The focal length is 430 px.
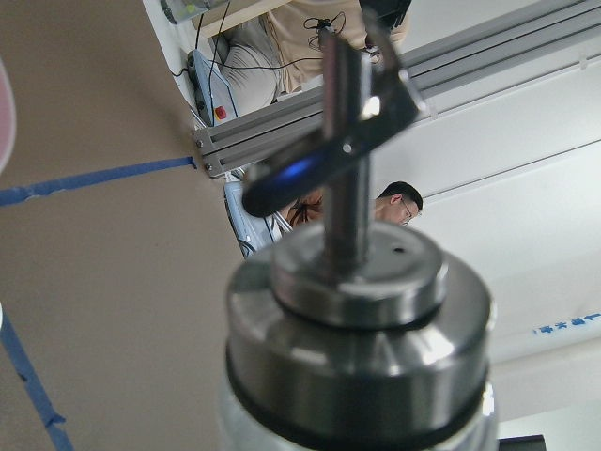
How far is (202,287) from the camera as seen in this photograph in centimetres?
47.9

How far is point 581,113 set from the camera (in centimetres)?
230.9

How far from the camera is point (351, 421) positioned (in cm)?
13.6

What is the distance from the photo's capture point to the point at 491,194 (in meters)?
2.442

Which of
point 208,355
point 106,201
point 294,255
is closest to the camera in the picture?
point 294,255

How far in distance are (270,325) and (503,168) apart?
2544 millimetres

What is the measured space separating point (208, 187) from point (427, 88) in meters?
0.307

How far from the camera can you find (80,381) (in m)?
0.274

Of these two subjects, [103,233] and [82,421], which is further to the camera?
[103,233]

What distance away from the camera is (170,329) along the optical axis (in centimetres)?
39.2

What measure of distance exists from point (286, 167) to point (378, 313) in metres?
0.058

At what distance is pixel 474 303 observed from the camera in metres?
0.164

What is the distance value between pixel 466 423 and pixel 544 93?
2604 millimetres

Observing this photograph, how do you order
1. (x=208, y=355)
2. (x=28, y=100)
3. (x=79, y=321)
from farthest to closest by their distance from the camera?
(x=208, y=355), (x=28, y=100), (x=79, y=321)

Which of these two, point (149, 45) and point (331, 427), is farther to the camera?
point (149, 45)

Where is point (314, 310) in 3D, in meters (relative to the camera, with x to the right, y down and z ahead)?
(0.004, 0.030, 0.149)

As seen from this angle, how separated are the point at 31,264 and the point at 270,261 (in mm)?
181

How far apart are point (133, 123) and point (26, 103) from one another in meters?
0.144

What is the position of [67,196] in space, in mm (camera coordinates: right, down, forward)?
(-172, -20, 318)

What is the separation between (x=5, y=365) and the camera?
0.228 meters

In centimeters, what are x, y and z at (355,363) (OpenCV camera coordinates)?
(1.7, 4.4, 13.6)

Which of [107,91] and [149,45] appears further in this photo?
[149,45]

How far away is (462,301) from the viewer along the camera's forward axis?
16.4cm
